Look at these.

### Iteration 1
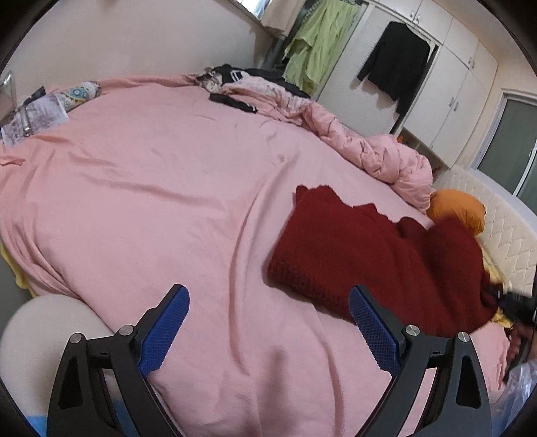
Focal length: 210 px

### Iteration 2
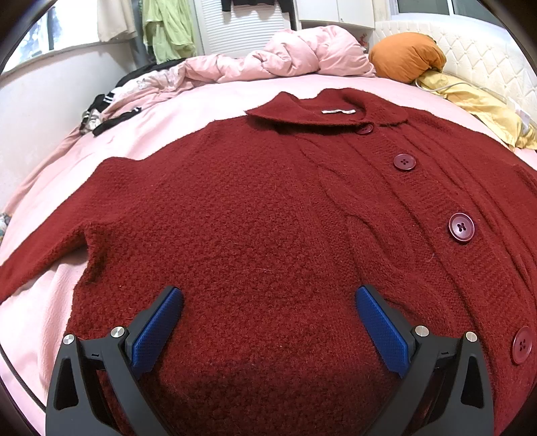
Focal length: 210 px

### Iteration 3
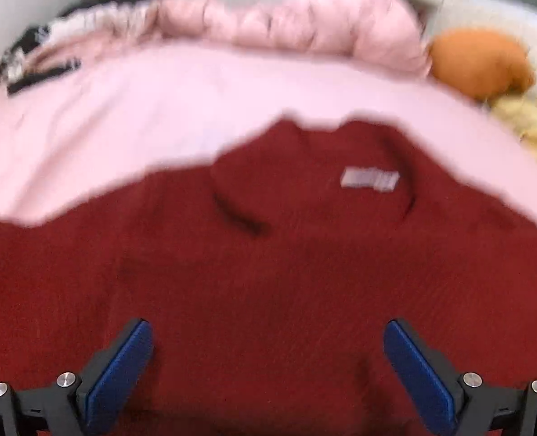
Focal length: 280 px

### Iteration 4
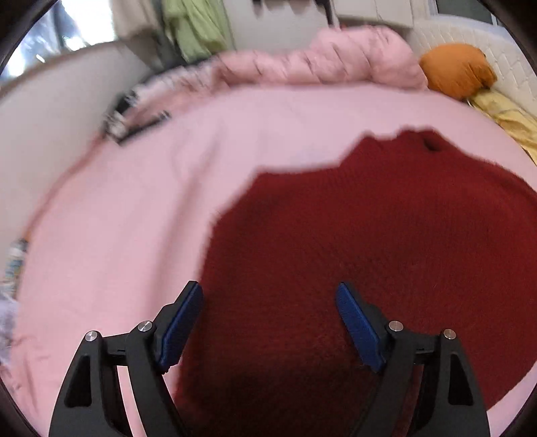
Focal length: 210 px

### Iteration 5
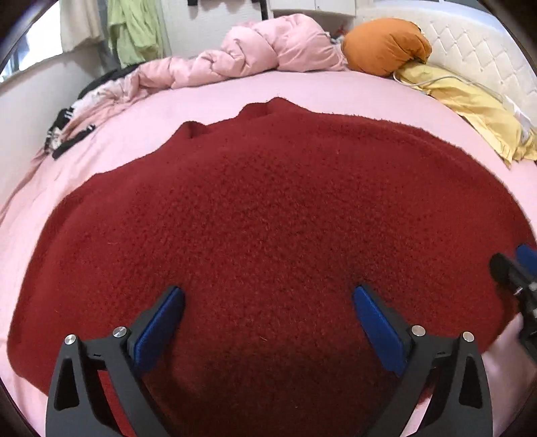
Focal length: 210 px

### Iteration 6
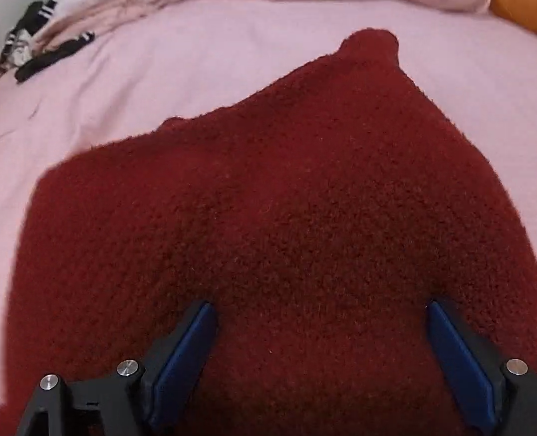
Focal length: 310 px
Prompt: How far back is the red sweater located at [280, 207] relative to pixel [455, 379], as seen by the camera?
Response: My estimate is 54 mm.

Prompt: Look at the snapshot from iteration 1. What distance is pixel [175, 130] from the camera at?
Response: It's roughly 395 mm from the lens.

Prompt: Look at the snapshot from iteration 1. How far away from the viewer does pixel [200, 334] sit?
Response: I'd estimate 135 mm.

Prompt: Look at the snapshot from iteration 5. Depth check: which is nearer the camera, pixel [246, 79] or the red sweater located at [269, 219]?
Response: It's the red sweater located at [269, 219].

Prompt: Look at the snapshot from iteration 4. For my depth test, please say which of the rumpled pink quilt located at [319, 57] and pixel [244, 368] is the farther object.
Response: The rumpled pink quilt located at [319, 57].

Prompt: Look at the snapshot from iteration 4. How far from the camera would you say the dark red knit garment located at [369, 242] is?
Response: That's 128 mm.

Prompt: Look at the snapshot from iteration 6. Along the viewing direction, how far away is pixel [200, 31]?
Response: It's 445 mm away.

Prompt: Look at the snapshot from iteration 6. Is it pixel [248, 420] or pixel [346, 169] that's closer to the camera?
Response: It's pixel [248, 420].

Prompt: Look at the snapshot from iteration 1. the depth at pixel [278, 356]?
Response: Roughly 146 mm.

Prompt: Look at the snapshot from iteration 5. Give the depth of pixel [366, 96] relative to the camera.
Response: Roughly 347 mm from the viewpoint.

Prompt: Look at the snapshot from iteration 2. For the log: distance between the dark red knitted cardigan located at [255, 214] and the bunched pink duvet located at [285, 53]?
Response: The distance is about 797 mm.

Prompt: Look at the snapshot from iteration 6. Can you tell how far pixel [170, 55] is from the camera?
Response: Approximately 390 mm.

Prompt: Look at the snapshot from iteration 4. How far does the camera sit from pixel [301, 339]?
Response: Maybe 98 mm.

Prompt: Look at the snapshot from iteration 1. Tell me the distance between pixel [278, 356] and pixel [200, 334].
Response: I'd say 66 mm.

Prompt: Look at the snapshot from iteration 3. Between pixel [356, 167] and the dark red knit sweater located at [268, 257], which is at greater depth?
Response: Pixel [356, 167] is deeper.

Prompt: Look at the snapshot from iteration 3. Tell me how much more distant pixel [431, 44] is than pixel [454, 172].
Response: Something like 359 mm.

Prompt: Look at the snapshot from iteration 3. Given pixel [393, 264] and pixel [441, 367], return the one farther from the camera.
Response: Pixel [393, 264] is further away.

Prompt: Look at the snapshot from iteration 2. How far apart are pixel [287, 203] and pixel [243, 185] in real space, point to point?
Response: Looks like 39 mm.

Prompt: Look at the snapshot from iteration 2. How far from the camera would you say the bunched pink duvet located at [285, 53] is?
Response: Estimated at 580 mm.

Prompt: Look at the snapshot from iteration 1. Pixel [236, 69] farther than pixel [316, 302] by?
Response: 853 mm, approximately.

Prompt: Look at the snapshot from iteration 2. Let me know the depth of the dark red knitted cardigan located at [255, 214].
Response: The dark red knitted cardigan located at [255, 214] sits about 133 mm away.

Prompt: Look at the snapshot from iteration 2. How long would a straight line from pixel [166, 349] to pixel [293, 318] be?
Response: Estimated: 63 mm.

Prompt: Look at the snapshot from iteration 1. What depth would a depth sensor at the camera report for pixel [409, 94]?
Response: Maybe 1105 mm.

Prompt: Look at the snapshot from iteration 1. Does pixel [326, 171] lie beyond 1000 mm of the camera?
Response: no

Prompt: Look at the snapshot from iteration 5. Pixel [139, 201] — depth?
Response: I'd say 138 mm.

